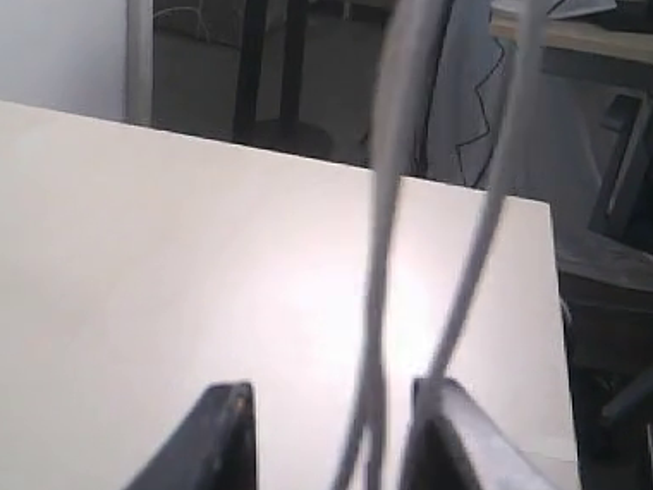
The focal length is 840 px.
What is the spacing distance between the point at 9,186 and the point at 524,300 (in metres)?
0.482

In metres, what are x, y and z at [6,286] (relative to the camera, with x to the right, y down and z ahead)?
(-0.246, 0.031, 0.652)

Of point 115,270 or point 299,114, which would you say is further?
point 299,114

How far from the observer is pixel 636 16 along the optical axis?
1722 millimetres

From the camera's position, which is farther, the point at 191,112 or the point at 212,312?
the point at 191,112

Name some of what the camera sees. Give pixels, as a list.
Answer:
- white earphone cable (396, 117)

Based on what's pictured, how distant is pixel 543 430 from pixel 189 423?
509 mm

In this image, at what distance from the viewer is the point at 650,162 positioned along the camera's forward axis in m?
1.583

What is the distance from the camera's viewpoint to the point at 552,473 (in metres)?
0.539

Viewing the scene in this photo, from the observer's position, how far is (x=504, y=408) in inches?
23.18

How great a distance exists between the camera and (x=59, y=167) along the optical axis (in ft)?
2.749

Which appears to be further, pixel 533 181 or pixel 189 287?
pixel 533 181

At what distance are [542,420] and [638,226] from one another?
118.7cm

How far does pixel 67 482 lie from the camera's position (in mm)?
490

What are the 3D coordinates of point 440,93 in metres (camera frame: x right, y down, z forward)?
(0.308, -0.408, 2.268)

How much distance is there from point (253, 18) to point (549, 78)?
3.153 ft

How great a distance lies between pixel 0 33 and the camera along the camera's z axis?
1093mm

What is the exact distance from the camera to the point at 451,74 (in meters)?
2.199
